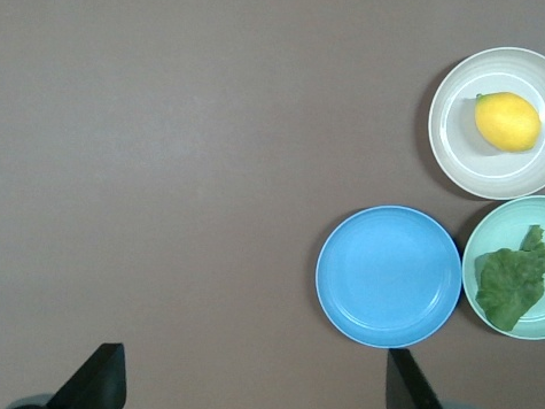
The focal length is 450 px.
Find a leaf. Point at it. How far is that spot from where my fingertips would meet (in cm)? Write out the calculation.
Where the fingertips would meet: at (256, 369), depth ≈ 16.4 cm
Leaf: at (508, 274), depth ≈ 60.4 cm
Ahead = object depth - fingertip depth = 60.4 - 16.4 = 44.0 cm
Right of the fingertips ≈ 31.6 cm
Down from the fingertips ≈ 3.7 cm
Total distance = sqrt(ahead^2 + right^2 + down^2) = sqrt(44.0^2 + 31.6^2 + 3.7^2) = 54.3 cm
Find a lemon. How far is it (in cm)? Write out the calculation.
Location: (506, 118)
Edge pixels: (476, 122), (539, 122)
Apparent span = 539 - 476 = 63 px
Physical span ≈ 7.5 cm
Distance from the camera = focal length * physical span / apparent span = 450 * 7.5 / 63 = 53.6 cm
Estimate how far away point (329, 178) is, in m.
0.620
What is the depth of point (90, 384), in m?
0.126
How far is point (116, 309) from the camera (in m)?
0.648
